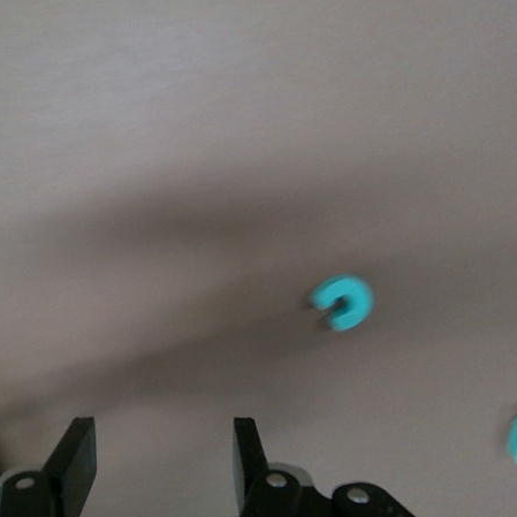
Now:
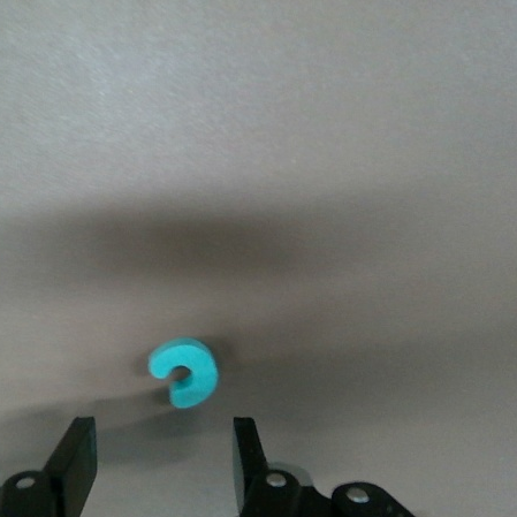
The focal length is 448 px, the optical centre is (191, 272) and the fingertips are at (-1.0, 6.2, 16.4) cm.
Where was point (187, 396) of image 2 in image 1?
[347, 320]
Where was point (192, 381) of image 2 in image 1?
[350, 307]
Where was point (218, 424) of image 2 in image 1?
[370, 341]
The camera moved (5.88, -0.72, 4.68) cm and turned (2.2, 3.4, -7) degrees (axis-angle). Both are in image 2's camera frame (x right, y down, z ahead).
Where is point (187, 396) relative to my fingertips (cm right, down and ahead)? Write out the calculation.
Same point in image 1: (347, 320)
Lens distortion: small
With the camera's turn undone = (347, 320) rotated by (-2.2, -3.4, 7) degrees = (311, 353)
Disparity in x = 311 - 187 = 124 px
Pixels from centre = 311 - 191 = 120 px
Depth = (focal length * move right - pixels from centre * move ahead) / disparity = (448 * 5.88 - 120 * 4.68) / 124 = (2634.24 - 561.6) / 124 = 2072.64 / 124 = 16.7 cm
Right of the camera = (x - centre x) * depth / focal length = (187 - 191) * 16.7 / 448 = -0.1 cm
Down from the camera = (y - centre y) * depth / focal length = (396 - 272) * 16.7 / 448 = 4.6 cm
From the fingertips = (right, down, depth) - fingertips = (-0.1, 4.6, 16.7) - (-1.0, 6.2, 16.4) = (0.9, -1.6, 0.3) cm
Between the fingers? maybe
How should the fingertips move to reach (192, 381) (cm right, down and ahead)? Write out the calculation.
Same point in image 1: (350, 307)
Lens distortion: small
With the camera's turn undone = (350, 307) rotated by (-2.2, -3.4, 7) degrees = (315, 341)
Disparity in x = 315 - 192 = 123 px
Pixels from centre = 315 - 191 = 124 px
Depth = (focal length * move right - pixels from centre * move ahead) / disparity = (448 * 5.88 - 124 * 4.68) / 123 = (2634.24 - 580.32) / 123 = 2053.92 / 123 = 16.7 cm
Right of the camera = (x - centre x) * depth / focal length = (192 - 191) * 16.7 / 448 = 0.0 cm
Down from the camera = (y - centre y) * depth / focal length = (381 - 272) * 16.7 / 448 = 4.1 cm
From the fingertips = (right, down, depth) - fingertips = (0.0, 4.1, 16.7) - (-1.0, 6.2, 16.4) = (1.0, -2.1, 0.3) cm
Between the fingers? no
